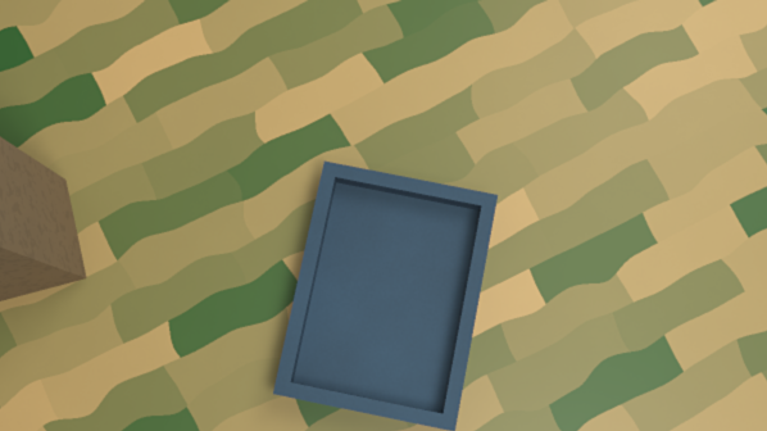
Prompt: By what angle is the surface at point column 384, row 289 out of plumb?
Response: 90 deg

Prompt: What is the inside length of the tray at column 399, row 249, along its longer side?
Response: 0.069m

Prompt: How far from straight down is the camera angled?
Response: 11 deg

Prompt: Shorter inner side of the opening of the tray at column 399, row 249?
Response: 0.050m

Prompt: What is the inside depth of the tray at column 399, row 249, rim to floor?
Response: 0.008m

